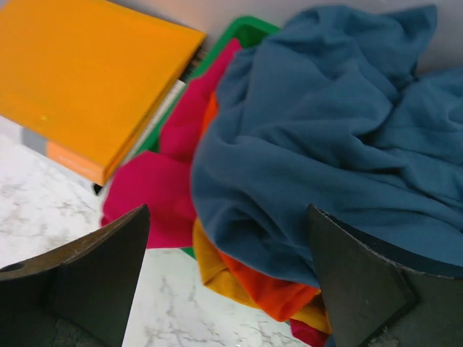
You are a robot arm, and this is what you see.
> Tell me how much farther the gripper must advance to line up with the blue cloth @ (327, 123).
Options: 1.7 inches | 0.8 inches | 0.2 inches | 0.4 inches
1.7 inches
> From the wrist camera view, is the blue cloth @ (327, 123) on the gripper's left side?
Options: No | Yes
No
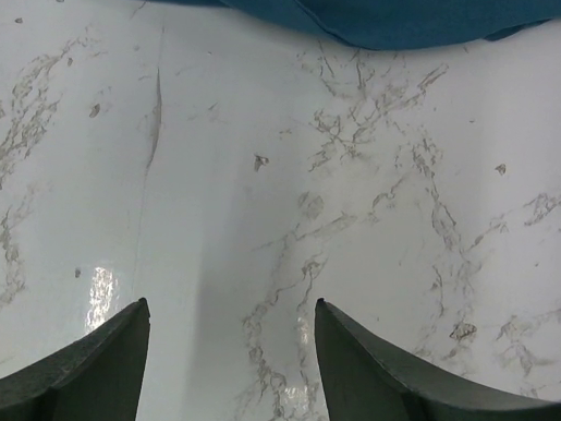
> Tell me how much farther the gripper must advance to line up with the cloth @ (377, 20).
Options: 1.0 inches | 1.7 inches | 5.3 inches | 3.0 inches
5.3 inches
> From the wrist camera view, is the cloth on the gripper's left side?
Options: Yes | No
No
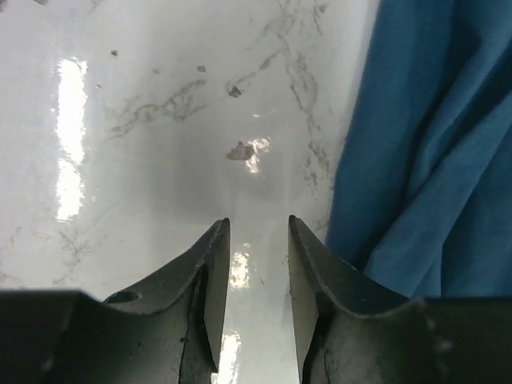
> Tell me how much farther the gripper must advance to line up with the cloth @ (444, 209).
Options: 2.0 inches | 0.5 inches | 1.0 inches
0.5 inches
> From the wrist camera view, is the cloth on the gripper's left side?
Options: No | Yes
No
